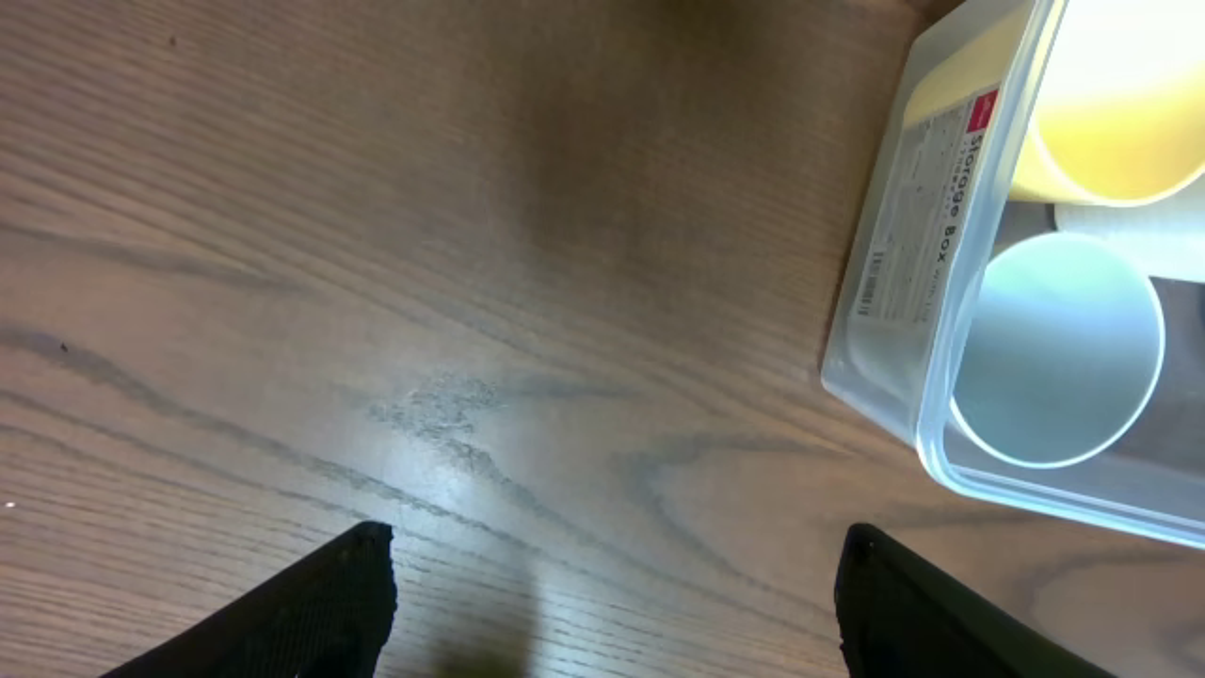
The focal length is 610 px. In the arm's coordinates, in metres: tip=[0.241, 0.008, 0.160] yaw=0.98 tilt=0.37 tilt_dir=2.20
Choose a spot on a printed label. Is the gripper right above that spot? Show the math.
Printed label: pixel (923, 217)
Spot straight below the gripper: (553, 375)
Gap right in the picture ≈ 0.122 m
Gap up in the picture ≈ 0.064 m
Picture right, in the arm's axes = (cos(yaw), sin(yaw)) = (cos(0.98), sin(0.98)) = (0.557, 0.830)
Picture up, in the arm's axes = (-sin(yaw), cos(yaw)) = (-0.830, 0.557)
Move = gap right × picture right + gap up × picture up = 0.122 × (0.557, 0.830) + 0.064 × (-0.830, 0.557) = (0.015, 0.137) m
New position = tip + move = (0.241, 0.008) + (0.015, 0.137) = (0.256, 0.145) m
Distance to move = √(0.015² + 0.137²) = 0.138 m
Lined up (within 0.02 m)? 0.138 ≥ 0.02, so no
